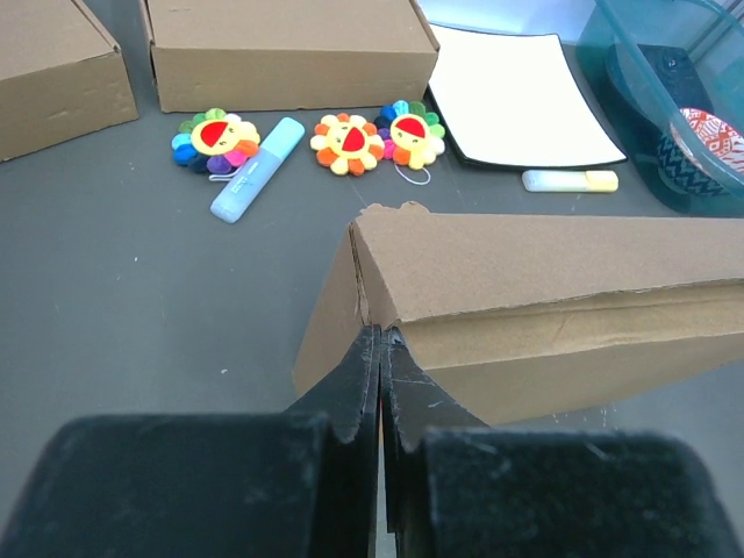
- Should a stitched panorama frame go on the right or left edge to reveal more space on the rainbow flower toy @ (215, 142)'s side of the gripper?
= left
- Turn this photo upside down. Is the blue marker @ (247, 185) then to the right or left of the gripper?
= right
